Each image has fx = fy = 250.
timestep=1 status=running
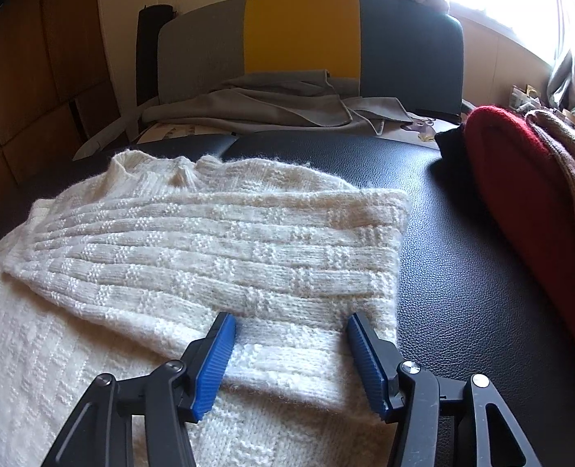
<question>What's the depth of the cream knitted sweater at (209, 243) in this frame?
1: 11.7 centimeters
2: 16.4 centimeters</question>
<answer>2</answer>
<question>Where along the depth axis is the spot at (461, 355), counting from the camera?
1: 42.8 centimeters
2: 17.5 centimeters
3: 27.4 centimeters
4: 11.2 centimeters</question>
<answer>4</answer>
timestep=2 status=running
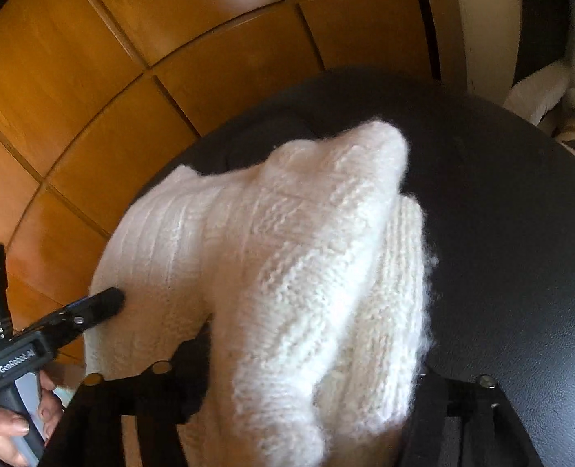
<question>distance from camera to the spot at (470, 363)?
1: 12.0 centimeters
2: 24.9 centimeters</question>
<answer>1</answer>
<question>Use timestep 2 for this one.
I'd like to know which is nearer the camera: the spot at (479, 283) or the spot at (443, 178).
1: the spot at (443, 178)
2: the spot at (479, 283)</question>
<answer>2</answer>
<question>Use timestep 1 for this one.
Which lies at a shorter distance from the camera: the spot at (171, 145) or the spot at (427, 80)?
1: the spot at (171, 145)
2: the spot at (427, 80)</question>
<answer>1</answer>
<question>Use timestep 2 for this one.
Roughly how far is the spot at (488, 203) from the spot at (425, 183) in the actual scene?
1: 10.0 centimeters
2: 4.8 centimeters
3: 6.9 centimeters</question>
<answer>3</answer>
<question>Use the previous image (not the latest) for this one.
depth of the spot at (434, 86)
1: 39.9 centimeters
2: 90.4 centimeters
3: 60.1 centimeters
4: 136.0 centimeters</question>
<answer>3</answer>
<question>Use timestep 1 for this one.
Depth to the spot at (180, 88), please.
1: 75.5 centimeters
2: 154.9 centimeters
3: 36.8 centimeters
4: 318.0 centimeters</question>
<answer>1</answer>
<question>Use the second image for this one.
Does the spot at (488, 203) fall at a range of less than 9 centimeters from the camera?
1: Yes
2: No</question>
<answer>2</answer>
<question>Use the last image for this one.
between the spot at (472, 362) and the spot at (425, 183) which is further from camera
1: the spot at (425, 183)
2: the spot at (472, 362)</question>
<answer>1</answer>
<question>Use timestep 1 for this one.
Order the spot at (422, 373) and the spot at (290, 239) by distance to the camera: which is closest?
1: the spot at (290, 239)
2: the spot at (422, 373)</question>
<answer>2</answer>
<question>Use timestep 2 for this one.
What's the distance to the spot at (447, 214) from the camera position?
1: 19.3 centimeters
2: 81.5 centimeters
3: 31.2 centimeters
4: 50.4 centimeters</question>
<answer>1</answer>
